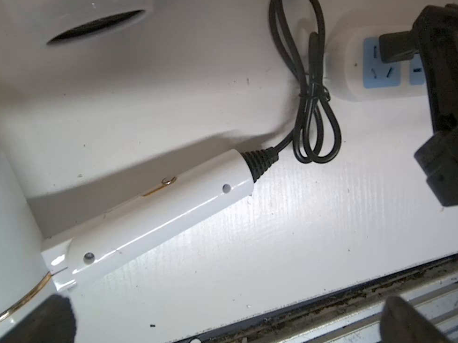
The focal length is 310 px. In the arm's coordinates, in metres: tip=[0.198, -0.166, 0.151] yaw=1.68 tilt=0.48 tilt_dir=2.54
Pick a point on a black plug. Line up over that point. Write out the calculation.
Black plug: pixel (395, 47)
Where the gripper would land: (170, 202)
Error right in the picture: about 0.161 m
Error up in the picture: about 0.093 m
Picture right, in the arm's axes = (cos(yaw), sin(yaw)) = (cos(1.68), sin(1.68)) = (-0.109, 0.994)
Picture up, in the arm's axes = (-sin(yaw), cos(yaw)) = (-0.994, -0.109)
Move = error right * picture right + error up * picture up = 0.161 * (-0.109, 0.994) + 0.093 * (-0.994, -0.109) = (-0.110, 0.150) m
Target = tip + move = (0.198, -0.166) + (-0.110, 0.150) = (0.088, -0.016) m
Length of the move = sqrt((-0.110)^2 + 0.150^2) = 0.186 m
Lined up already (within 0.02 m)? 0.186 >= 0.02, so no
